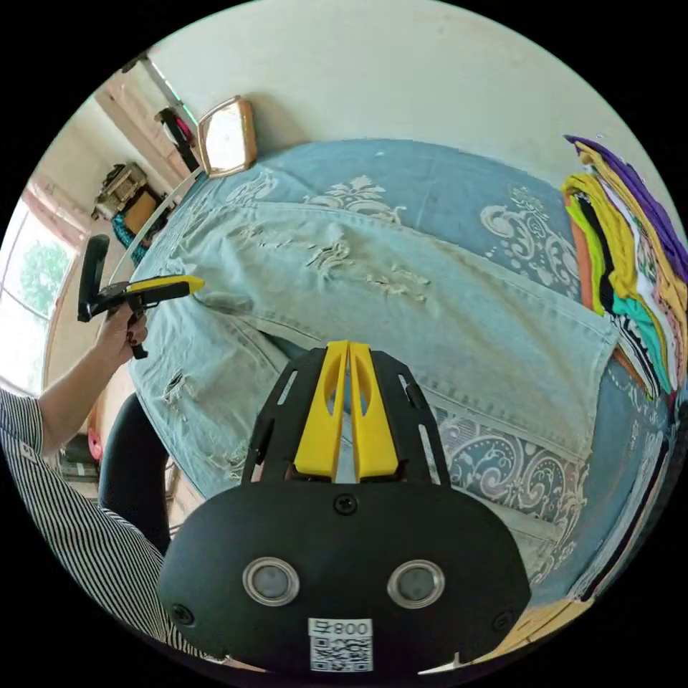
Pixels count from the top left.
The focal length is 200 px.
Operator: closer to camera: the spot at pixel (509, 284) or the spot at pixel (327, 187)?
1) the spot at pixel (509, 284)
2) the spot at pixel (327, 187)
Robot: 1
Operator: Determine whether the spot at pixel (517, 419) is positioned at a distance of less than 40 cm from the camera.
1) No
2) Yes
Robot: 2
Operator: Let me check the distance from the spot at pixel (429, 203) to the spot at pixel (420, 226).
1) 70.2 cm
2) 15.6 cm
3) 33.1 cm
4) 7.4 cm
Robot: 4
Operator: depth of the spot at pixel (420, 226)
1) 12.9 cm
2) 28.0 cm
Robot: 2
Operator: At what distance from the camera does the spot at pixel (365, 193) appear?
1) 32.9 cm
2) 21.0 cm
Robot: 1
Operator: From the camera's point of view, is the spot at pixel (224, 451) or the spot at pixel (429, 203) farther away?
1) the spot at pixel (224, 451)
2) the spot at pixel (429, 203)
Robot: 2
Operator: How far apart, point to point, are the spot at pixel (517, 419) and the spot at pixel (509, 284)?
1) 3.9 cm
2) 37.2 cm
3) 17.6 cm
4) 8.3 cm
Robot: 3
